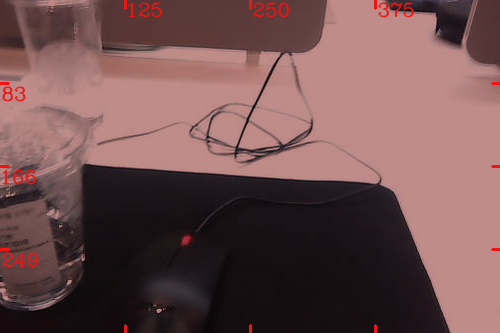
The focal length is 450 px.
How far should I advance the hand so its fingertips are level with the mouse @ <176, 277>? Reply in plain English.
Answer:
Roughly 13.1 centimetres.
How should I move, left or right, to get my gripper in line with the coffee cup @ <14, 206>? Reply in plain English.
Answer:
That's left.
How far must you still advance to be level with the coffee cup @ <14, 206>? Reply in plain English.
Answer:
Approximately 12.5 centimetres.
